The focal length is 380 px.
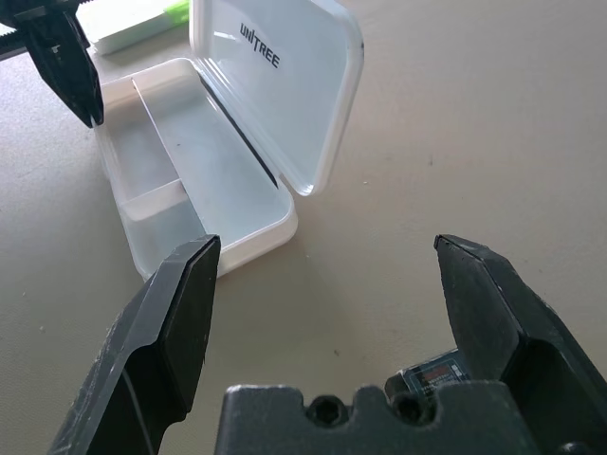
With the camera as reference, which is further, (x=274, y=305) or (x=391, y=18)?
(x=391, y=18)

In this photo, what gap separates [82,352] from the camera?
0.17m

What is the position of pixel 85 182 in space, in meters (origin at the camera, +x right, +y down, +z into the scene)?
(-0.140, -0.031, 0.246)

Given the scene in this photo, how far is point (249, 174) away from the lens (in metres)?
0.23

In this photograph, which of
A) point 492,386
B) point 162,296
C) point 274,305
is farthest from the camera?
point 274,305

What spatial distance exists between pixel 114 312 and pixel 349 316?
0.12 m

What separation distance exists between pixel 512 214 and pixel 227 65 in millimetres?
205

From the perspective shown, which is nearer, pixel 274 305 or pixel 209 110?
pixel 274 305

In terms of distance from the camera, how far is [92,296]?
7.49 inches

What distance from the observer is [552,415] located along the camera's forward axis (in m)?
0.07

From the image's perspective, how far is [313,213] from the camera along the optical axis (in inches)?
8.37

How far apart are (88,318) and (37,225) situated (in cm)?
8.4

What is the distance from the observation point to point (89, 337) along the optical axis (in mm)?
176

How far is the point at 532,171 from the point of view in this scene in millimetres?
217

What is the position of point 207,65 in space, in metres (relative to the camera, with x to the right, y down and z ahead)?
(-0.068, -0.125, 0.285)

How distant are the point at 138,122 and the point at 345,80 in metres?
0.19

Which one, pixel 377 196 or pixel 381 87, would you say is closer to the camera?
pixel 377 196

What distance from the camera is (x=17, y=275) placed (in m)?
0.20

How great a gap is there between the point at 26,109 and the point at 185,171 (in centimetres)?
17.9

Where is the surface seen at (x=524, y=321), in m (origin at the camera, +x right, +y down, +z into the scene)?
(0.048, 0.019, 0.077)

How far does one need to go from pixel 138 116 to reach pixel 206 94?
0.176 ft

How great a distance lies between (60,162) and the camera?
26.1 centimetres

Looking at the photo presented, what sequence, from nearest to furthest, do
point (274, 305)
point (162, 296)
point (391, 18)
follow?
point (162, 296)
point (274, 305)
point (391, 18)
